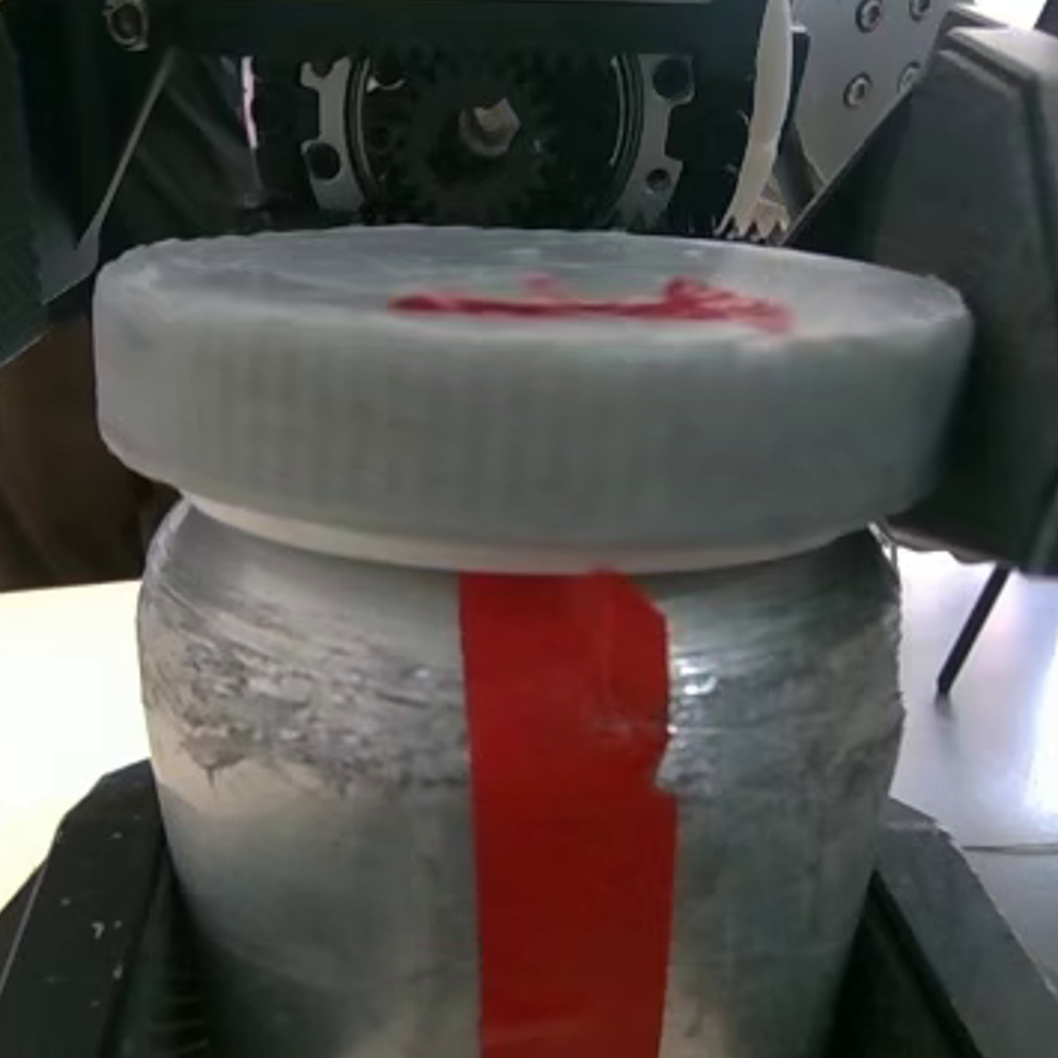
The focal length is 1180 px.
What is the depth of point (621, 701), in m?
0.06
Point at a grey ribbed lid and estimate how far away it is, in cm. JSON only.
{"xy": [409, 382], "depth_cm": 5.3}
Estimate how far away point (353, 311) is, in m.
0.05
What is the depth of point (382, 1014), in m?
0.06
